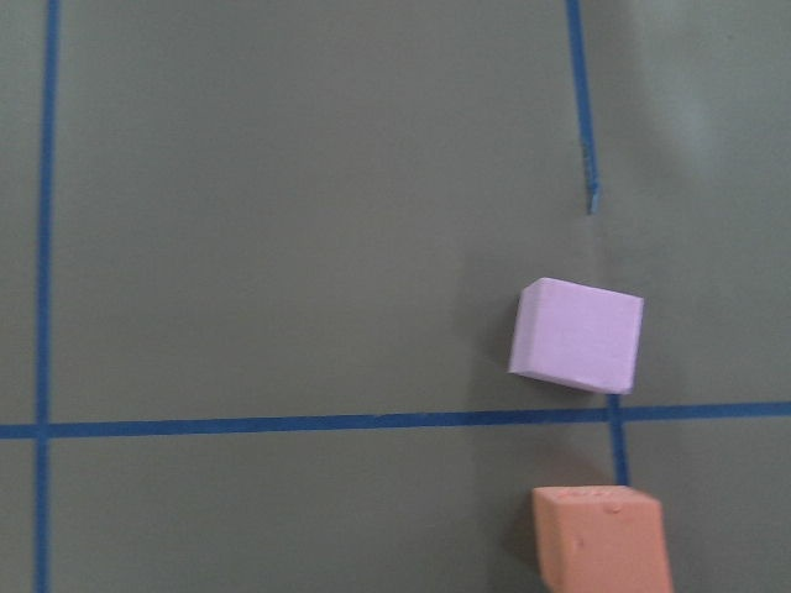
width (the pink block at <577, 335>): 7.8 cm.
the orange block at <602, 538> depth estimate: 32.2 cm.
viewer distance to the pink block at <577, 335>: 34.9 cm.
